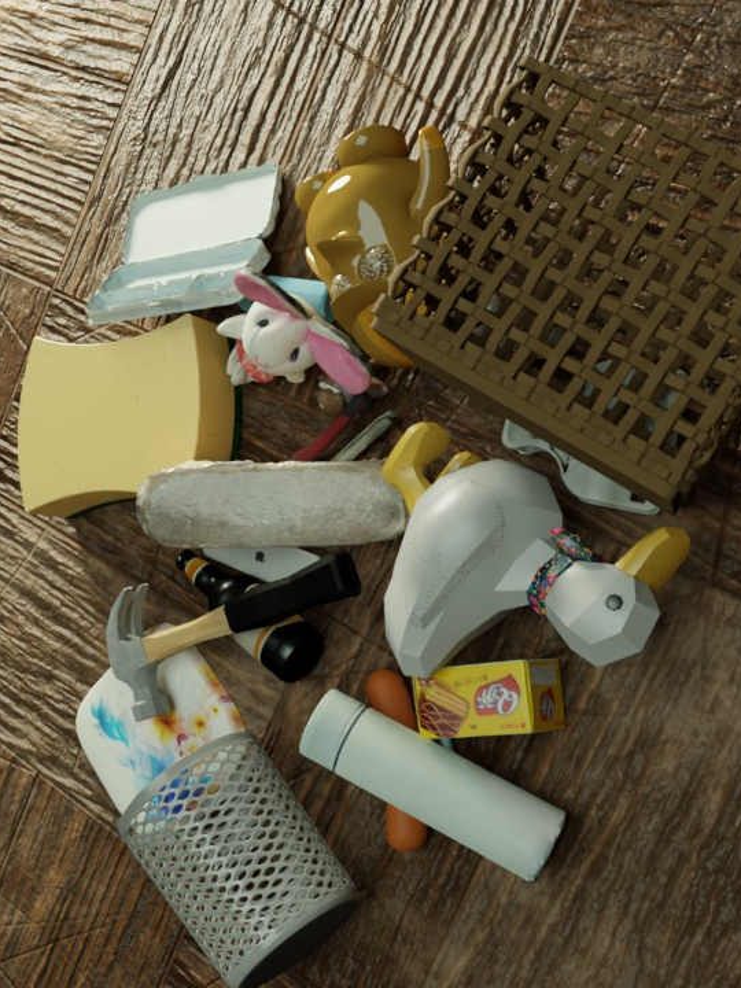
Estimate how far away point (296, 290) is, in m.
1.257
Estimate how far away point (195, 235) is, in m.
1.302
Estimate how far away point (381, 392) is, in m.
1.196
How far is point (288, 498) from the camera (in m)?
1.165
